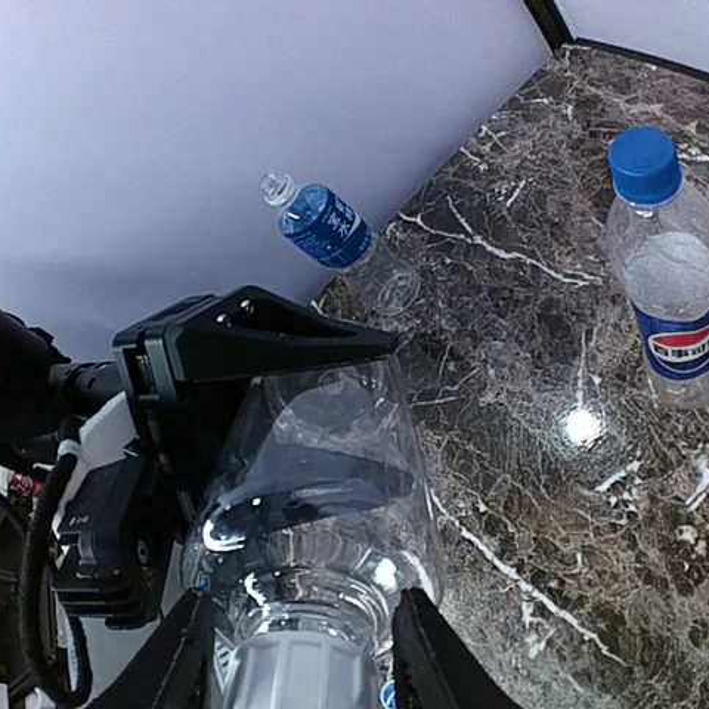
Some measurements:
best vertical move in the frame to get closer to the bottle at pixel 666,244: up
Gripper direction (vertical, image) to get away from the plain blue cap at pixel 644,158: down.
